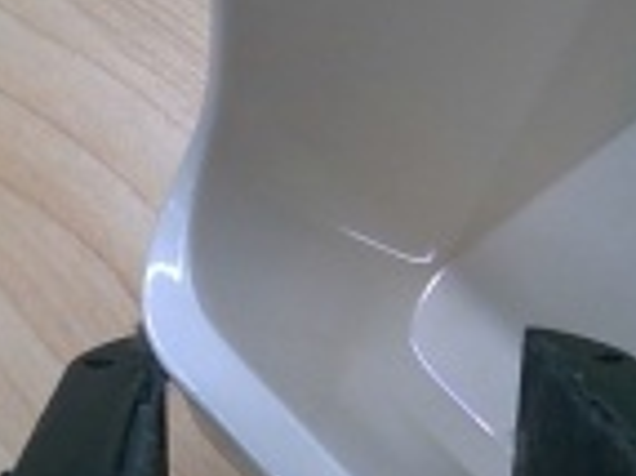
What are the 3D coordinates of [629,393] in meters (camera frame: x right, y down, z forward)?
(0.027, 0.014, 0.085)

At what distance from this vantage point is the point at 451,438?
13.8 cm

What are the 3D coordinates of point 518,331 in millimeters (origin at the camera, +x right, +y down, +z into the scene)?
(32, 15, 156)

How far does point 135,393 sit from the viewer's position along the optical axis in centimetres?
8.4

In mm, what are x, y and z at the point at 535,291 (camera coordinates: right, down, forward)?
(36, 9, 163)

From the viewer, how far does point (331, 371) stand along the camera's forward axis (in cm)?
13.7

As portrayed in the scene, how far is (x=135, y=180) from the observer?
0.174 m

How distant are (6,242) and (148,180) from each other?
2.7cm

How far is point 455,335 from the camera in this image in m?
0.156

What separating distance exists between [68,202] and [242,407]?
99mm

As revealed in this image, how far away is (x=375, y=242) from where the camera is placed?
0.154 meters

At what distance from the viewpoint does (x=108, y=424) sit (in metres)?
0.079

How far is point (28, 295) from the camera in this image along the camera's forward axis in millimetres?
159

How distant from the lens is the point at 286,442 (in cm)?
7.9
